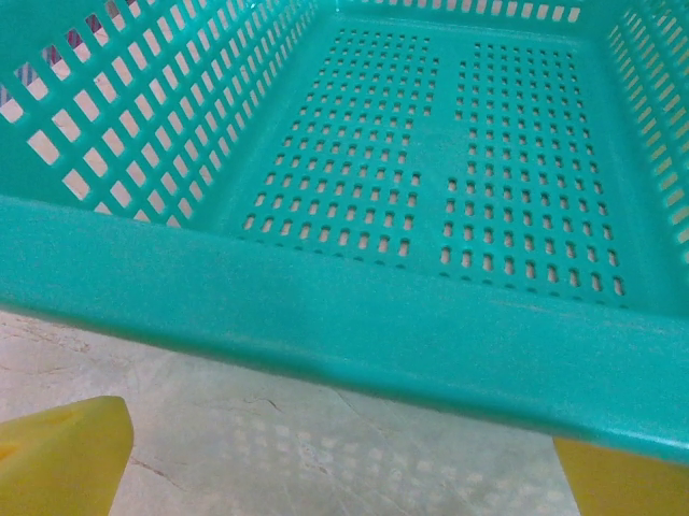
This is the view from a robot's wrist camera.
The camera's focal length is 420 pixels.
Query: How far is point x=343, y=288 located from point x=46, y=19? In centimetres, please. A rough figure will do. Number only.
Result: 12
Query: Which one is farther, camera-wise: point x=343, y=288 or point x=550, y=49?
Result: point x=550, y=49
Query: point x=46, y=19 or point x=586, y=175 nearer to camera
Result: point x=46, y=19
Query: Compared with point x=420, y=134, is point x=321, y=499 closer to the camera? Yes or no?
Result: Yes.
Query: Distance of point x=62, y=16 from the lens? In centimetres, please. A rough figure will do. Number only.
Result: 12
